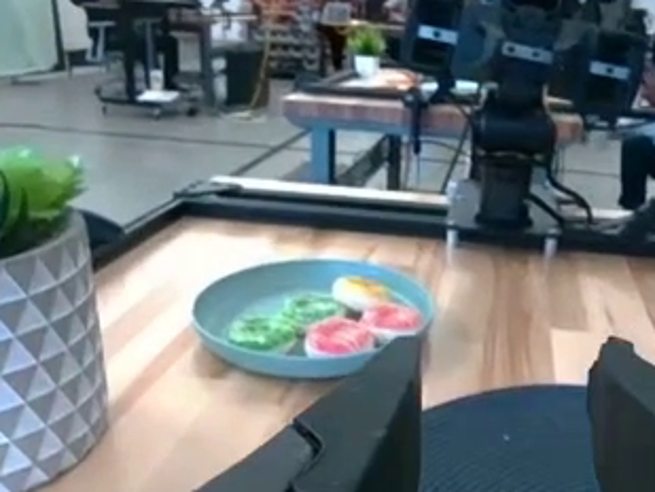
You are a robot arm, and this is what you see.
Prompt: If you stretched a string from pixel x=20, y=359 straight to pixel x=412, y=121, how long would it be? Use centimetres. A rough figure will do.
Response: approx 156 cm

Prompt: In three-dimensional space, how far apart are pixel x=507, y=77 and pixel x=232, y=160? Use centimetres. A rough figure will do.
Response: ~387 cm

Prompt: Give me the range from the camera to pixel x=507, y=77. Use centimetres. A rough figure will do.
Response: Roughly 55 cm from the viewpoint.

Prompt: What's the camera's distance to pixel x=94, y=32? Use centimetres. A rough figure will do.
Response: It's roughly 556 cm from the lens.

Prompt: Quick one: depth of pixel x=323, y=342? Use centimetres. A rough figure will do.
Response: Close to 49 cm.

Prompt: Pixel x=412, y=121 farther than pixel x=20, y=359 by? Use centimetres. A rough figure will do.
Response: 146 cm farther.

